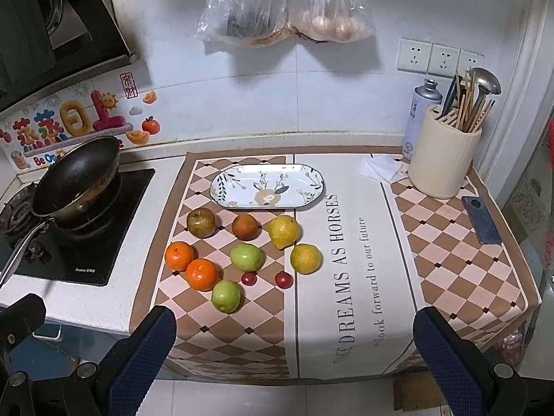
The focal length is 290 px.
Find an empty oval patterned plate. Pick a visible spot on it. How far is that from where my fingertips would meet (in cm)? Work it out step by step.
Where the fingertips would meet: at (296, 305), depth ≈ 12.9 cm
Empty oval patterned plate: at (267, 185), depth ≈ 71.8 cm
Ahead = object depth - fingertip depth = 71.8 - 12.9 = 58.9 cm
Right of the fingertips ≈ -6.7 cm
Down from the fingertips ≈ -13.9 cm
Total distance = √(ahead² + right² + down²) = √(58.9² + (-6.7)² + (-13.9)²) = 60.9 cm
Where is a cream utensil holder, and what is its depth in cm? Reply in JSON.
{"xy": [444, 156], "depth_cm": 59.3}
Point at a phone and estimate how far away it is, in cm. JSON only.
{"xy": [482, 219], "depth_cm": 62.5}
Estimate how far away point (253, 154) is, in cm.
82.1
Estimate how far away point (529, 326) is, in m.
0.778
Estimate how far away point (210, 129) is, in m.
0.791
